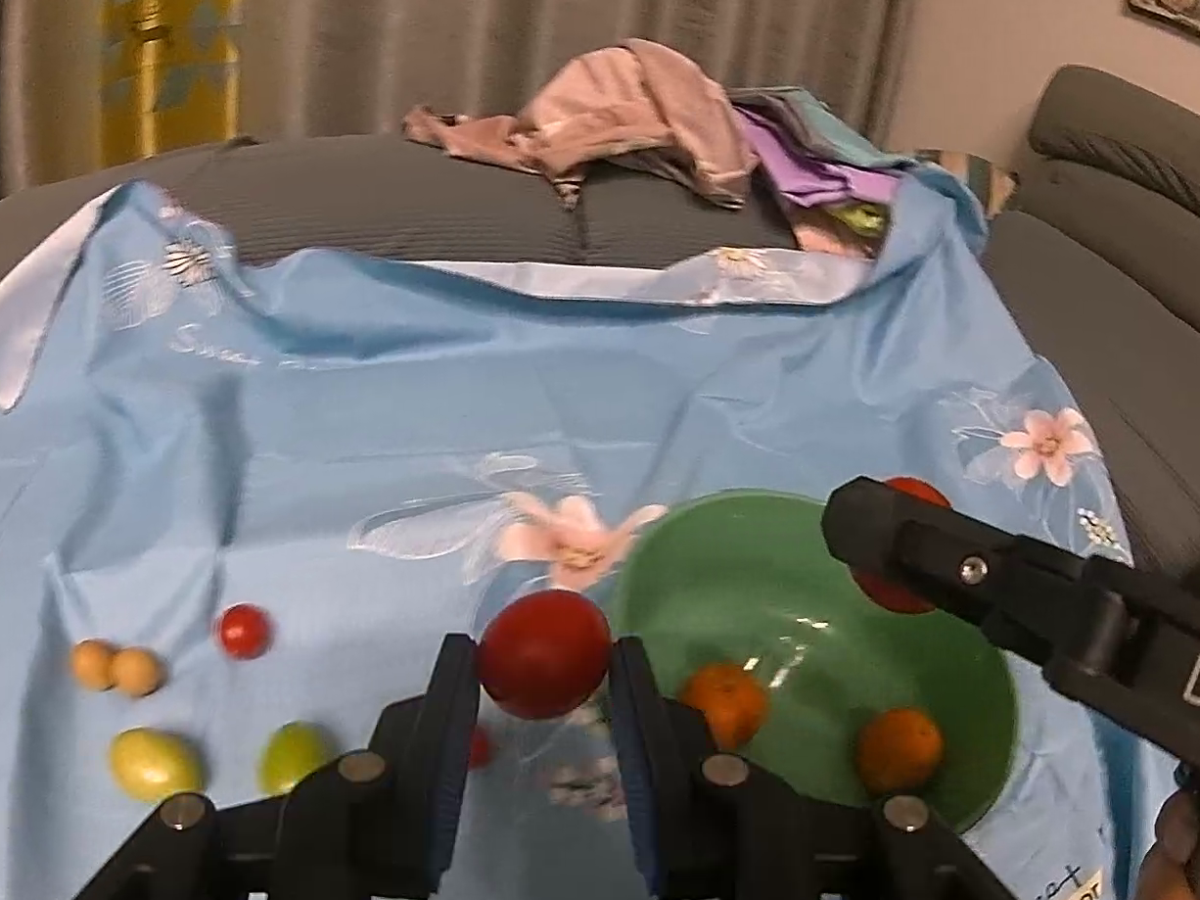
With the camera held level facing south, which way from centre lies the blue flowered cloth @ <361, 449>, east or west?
east
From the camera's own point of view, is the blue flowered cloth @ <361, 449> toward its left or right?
left
